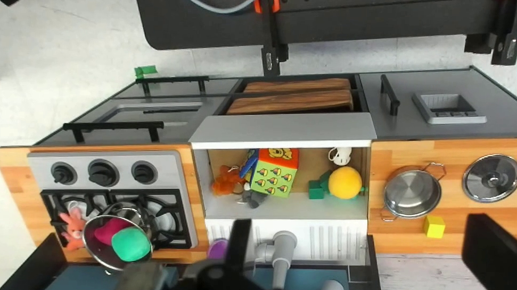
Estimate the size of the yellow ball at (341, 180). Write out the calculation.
Actual size: about 6.8 cm
Edge pixels: (330, 175), (360, 190)
Size in pixels = sqrt((360 - 330)^2 + (190 - 175)^2) = 34 px
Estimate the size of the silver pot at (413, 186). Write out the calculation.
Actual size: about 10.4 cm
Edge pixels: (384, 195), (441, 188)
Size in pixels = sqrt((441 - 384)^2 + (195 - 188)^2) = 57 px
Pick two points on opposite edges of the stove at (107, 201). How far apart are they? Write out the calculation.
Actual size: about 30.9 cm
Edge pixels: (43, 202), (188, 200)
Size in pixels = sqrt((188 - 43)^2 + (202 - 200)^2) = 145 px
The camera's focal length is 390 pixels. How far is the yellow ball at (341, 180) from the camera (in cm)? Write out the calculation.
Depth = focal length * actual size / size in pixels = 390 * 6.8 / 34 = 78.0 cm
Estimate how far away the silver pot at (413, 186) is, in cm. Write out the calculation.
Depth = focal length * actual size / size in pixels = 390 * 10.4 / 57 = 71.2 cm
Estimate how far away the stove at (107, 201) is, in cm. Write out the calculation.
Depth = focal length * actual size / size in pixels = 390 * 30.9 / 145 = 83.1 cm
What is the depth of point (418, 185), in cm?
73.1
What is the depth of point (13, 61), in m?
1.314
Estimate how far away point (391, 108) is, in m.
0.847
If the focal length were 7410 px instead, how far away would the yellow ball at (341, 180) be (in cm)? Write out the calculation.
Depth = focal length * actual size / size in pixels = 7410 * 6.8 / 34 = 1482.0 cm
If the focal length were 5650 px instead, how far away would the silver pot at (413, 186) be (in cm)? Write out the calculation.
Depth = focal length * actual size / size in pixels = 5650 * 10.4 / 57 = 1030.9 cm
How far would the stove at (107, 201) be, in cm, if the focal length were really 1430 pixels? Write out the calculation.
Depth = focal length * actual size / size in pixels = 1430 * 30.9 / 145 = 304.7 cm
